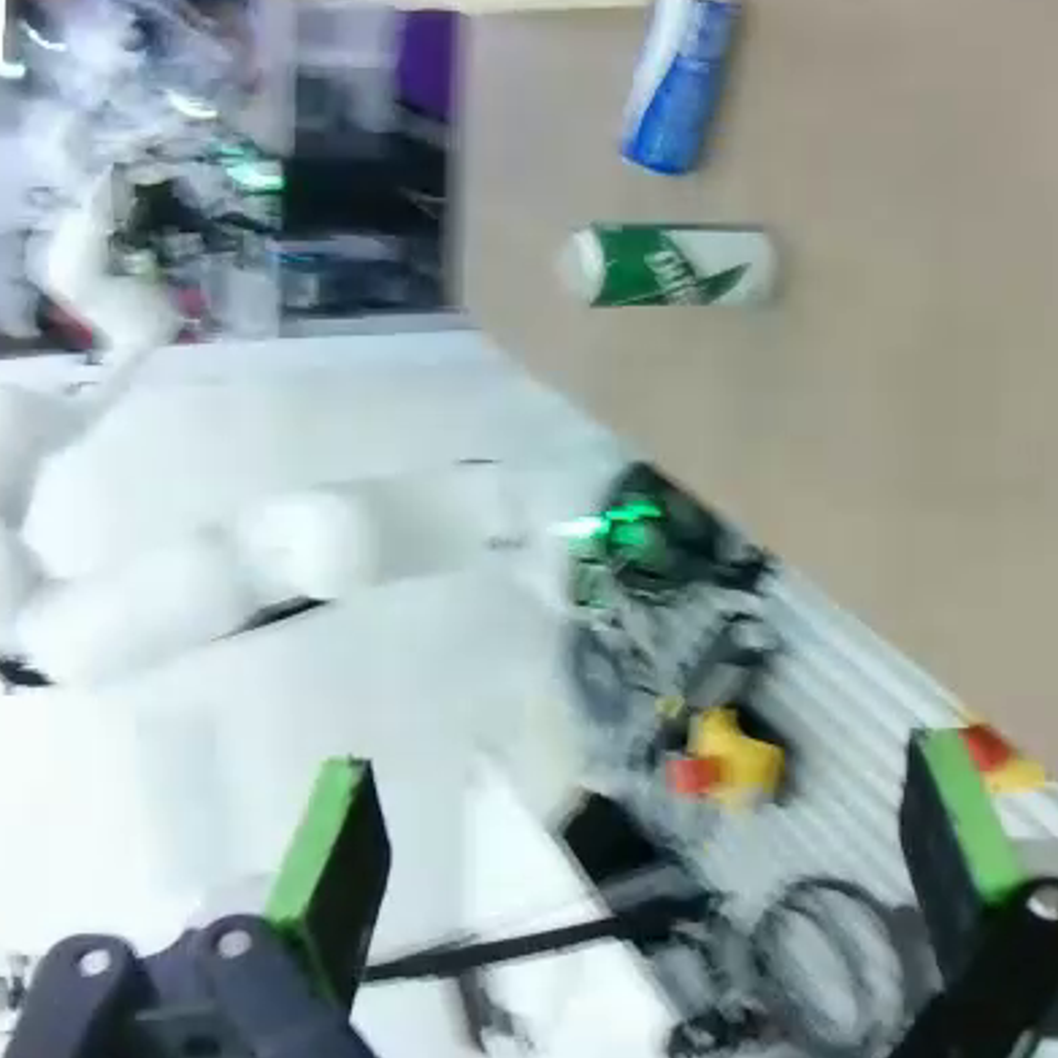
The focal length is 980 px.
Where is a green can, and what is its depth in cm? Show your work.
Pixel: (669, 271)
Edge pixels: (668, 223), (668, 307)
Span in pixels = 307 − 223 = 84 px
Actual span ≈ 5.1 cm
Depth = focal length × actual span ÷ span in pixels = 980 × 5.1 ÷ 84 = 59.5 cm
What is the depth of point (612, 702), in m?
1.135
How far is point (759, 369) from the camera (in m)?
0.656
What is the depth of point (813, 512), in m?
0.620
